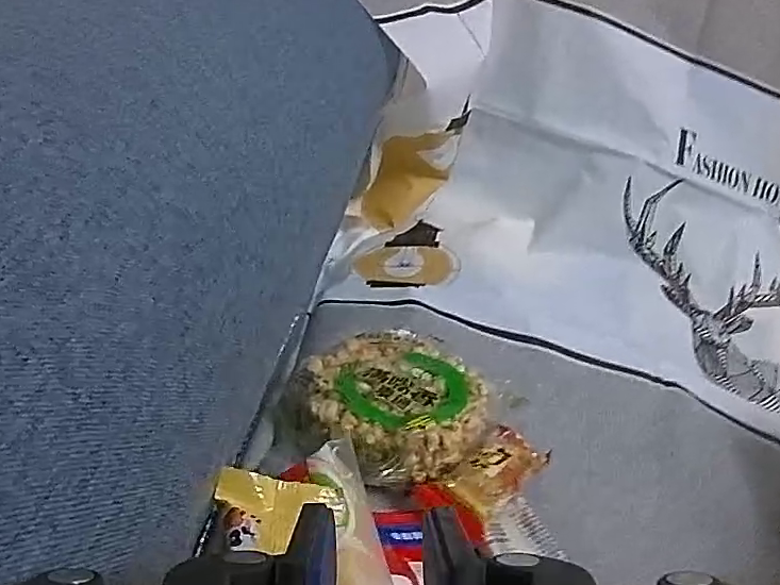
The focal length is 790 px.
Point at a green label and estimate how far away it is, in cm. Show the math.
Pixel: (413, 391)
Opposite edges: (343, 403), (469, 378)
Span in the image = √((469 − 343)² + (403 − 378)²) = 128 px
Real span ≈ 5.8 cm
Distance from the camera = focal length × real span ÷ span in the image = 790 × 5.8 ÷ 128 = 35.8 cm
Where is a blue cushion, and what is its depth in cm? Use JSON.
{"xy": [11, 372], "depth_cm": 11.9}
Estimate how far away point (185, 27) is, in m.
0.248
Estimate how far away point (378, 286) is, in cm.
46.4
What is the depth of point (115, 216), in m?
0.161
